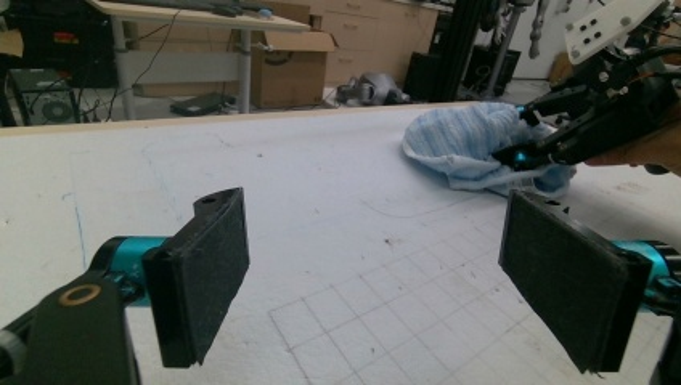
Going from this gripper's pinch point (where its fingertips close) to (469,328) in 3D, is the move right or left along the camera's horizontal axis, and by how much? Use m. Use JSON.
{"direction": "right", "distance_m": 0.059}

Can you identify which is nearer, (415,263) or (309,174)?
(415,263)

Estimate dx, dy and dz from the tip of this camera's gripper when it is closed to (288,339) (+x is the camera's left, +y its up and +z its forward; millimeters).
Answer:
(34, -62, 49)

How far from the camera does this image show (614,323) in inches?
2.48

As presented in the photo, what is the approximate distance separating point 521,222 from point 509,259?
1.2cm

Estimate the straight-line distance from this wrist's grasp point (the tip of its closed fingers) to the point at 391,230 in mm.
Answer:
146

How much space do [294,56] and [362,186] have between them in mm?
2143

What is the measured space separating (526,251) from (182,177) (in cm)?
25.3

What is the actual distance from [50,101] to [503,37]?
11.579 feet

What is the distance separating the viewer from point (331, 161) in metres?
0.34

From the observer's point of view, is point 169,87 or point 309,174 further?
point 169,87

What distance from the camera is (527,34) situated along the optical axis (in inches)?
144.94

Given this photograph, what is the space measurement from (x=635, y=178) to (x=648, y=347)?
35.7cm

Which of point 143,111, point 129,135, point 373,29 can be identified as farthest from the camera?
point 373,29

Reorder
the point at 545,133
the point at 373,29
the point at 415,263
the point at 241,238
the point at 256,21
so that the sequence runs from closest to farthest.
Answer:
the point at 241,238
the point at 415,263
the point at 545,133
the point at 256,21
the point at 373,29

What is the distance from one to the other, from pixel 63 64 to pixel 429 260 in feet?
8.21

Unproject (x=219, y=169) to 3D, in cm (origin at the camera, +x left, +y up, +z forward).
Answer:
(10.1, 1.9, 29.3)

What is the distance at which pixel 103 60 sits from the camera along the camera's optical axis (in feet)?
6.71

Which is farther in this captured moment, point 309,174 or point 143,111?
point 143,111

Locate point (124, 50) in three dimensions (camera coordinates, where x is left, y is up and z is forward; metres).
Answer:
(0.892, 0.586, 1.434)

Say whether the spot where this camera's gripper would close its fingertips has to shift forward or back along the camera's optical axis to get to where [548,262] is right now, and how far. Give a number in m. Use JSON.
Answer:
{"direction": "back", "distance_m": 0.032}

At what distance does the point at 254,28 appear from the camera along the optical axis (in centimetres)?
148.6

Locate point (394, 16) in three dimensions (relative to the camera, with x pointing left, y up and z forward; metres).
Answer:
(-0.449, 1.418, 2.812)

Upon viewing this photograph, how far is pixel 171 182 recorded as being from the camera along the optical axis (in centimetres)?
26.4

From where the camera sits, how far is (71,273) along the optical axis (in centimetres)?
17.5

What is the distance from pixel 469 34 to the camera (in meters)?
1.61

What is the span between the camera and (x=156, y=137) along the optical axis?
329 mm
